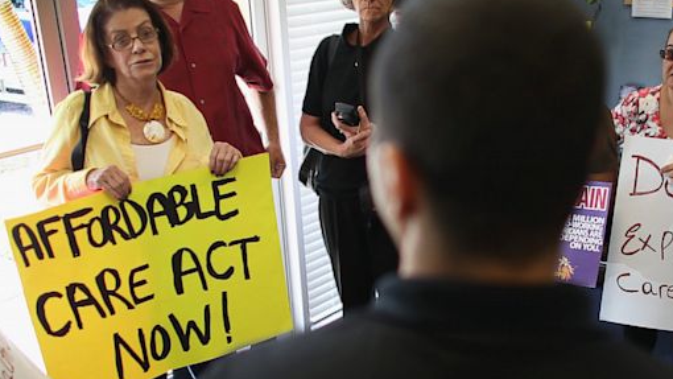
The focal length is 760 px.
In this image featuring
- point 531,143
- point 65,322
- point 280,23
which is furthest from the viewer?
point 280,23

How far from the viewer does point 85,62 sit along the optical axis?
2.08 meters

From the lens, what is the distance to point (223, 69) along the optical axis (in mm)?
2487

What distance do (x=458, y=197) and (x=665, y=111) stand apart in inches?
72.1

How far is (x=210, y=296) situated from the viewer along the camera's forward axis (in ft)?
7.20

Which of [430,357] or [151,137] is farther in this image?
[151,137]

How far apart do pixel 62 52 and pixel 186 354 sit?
100 cm

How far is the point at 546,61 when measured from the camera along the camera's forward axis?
1.83 ft

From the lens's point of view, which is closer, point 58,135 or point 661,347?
point 58,135

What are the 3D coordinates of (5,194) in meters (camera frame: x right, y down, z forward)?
(-1.00, 0.02, 2.50)

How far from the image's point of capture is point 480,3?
573 mm

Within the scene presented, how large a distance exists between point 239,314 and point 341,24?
1510 millimetres

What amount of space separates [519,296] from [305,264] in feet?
9.20

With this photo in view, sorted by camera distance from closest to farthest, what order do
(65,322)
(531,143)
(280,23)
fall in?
(531,143)
(65,322)
(280,23)

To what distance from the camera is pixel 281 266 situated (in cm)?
228

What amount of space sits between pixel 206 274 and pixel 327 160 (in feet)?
1.85

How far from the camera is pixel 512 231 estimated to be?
61cm

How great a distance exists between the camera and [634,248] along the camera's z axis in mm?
2174

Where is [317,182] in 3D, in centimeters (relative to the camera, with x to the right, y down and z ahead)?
(-6, -2, 252)

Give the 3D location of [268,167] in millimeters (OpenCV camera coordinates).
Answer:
(-189, -64, 2238)

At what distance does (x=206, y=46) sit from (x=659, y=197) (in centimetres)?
145

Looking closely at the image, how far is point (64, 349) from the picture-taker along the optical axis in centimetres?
201
